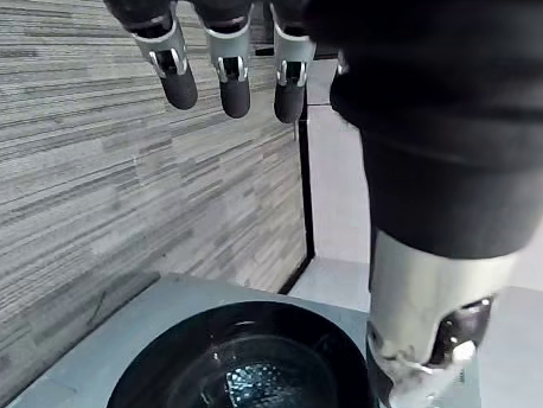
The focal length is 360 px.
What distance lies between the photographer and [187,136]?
3.604 feet

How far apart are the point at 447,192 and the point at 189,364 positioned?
72.1cm

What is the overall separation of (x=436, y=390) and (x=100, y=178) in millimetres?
860

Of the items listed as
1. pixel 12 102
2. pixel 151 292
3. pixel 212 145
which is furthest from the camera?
pixel 212 145

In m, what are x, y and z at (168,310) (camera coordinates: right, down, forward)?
(-0.238, 0.246, 0.835)

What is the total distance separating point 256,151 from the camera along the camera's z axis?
1.512 meters

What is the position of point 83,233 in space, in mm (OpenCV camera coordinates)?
(-417, 64, 798)

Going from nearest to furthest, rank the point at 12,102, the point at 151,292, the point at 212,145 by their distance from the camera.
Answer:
1. the point at 12,102
2. the point at 151,292
3. the point at 212,145

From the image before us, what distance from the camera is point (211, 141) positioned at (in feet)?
3.957

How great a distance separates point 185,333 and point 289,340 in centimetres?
21.3

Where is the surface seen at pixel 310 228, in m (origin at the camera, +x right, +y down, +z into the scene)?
(0.217, 0.137, 2.012)

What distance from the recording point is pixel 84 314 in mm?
814

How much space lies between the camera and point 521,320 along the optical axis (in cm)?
140.8

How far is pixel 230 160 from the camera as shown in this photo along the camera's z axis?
132.6 centimetres

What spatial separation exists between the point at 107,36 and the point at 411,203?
93.0cm

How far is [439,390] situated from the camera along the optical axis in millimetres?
96

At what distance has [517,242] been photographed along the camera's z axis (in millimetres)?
69

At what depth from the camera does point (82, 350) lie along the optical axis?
73.8cm

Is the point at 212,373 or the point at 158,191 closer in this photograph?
the point at 212,373

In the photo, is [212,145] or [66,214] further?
[212,145]

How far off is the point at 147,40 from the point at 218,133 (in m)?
1.162

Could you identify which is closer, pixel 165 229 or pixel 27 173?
pixel 27 173
